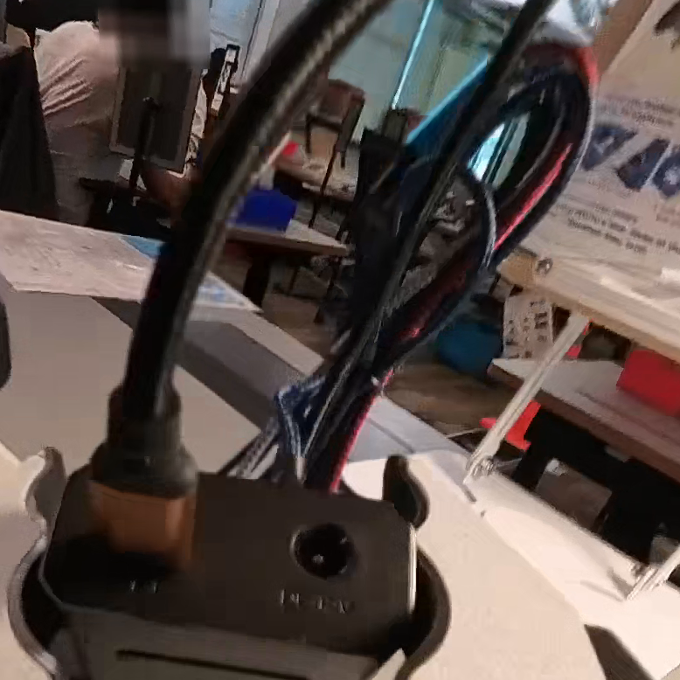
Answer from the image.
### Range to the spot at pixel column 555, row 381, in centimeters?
184.4

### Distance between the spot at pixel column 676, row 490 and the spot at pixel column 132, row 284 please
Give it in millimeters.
1366

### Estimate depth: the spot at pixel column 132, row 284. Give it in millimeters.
729

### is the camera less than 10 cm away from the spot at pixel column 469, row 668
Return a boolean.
true

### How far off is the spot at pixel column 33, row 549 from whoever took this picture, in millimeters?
93

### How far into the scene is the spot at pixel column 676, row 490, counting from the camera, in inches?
64.4

